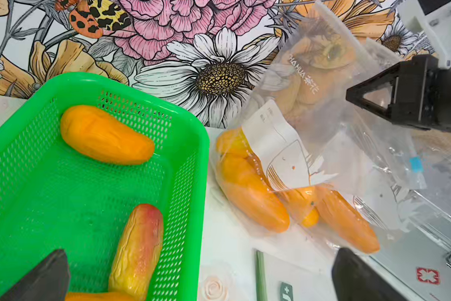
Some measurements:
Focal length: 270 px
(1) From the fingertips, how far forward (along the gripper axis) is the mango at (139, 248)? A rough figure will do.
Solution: roughly 17cm
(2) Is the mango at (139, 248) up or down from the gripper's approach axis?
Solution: down
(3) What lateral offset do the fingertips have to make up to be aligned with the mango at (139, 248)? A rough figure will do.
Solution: left 8cm
